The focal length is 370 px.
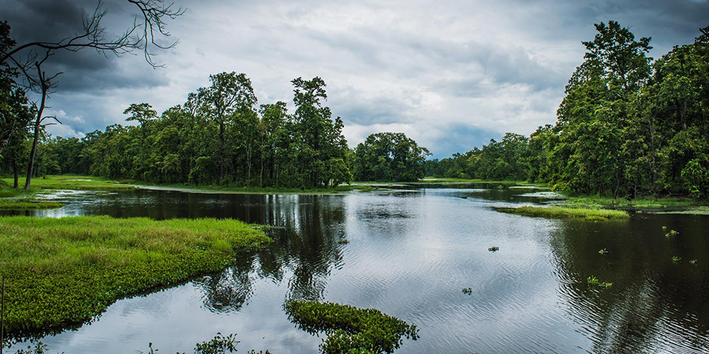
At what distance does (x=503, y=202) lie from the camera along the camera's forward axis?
159 feet

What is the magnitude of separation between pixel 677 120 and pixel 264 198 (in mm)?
51461

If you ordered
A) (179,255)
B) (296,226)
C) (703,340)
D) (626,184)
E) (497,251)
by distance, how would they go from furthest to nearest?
(626,184) > (296,226) > (497,251) > (179,255) > (703,340)

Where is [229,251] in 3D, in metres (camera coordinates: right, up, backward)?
(-6.02, -3.60, -17.67)

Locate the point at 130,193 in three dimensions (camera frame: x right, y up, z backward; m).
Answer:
(-34.16, -2.54, -55.94)

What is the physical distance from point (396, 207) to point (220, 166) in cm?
4004

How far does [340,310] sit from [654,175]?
45094 millimetres

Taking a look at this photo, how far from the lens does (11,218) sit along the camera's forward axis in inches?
816

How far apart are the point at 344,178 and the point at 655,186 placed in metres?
46.5

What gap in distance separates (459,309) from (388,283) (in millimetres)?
3151

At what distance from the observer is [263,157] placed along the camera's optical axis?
64562 millimetres

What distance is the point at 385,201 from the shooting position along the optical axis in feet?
169

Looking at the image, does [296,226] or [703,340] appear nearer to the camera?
[703,340]

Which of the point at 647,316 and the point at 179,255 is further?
the point at 179,255

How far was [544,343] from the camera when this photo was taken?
9250 millimetres

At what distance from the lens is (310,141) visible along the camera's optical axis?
68.9 meters

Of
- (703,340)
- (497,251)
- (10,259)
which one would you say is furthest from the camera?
(497,251)

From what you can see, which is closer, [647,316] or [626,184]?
[647,316]

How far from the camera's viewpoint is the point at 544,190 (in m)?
76.2

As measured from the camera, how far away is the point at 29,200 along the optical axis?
36562 millimetres

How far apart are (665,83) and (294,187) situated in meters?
53.8

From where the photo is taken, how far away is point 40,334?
8.81 m

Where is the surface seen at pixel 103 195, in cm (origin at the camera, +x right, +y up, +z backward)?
(-3542, -255, -5178)
